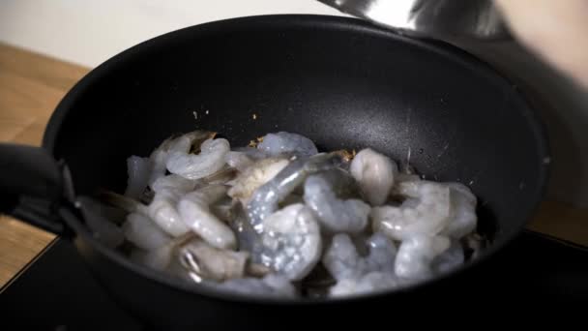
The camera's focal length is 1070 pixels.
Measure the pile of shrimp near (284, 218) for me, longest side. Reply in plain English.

Best guess, 209 millimeters.

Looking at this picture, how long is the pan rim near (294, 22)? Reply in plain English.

I'd say 279 millimeters.

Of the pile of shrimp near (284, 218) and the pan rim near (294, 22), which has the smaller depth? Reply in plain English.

The nearer one is the pile of shrimp.

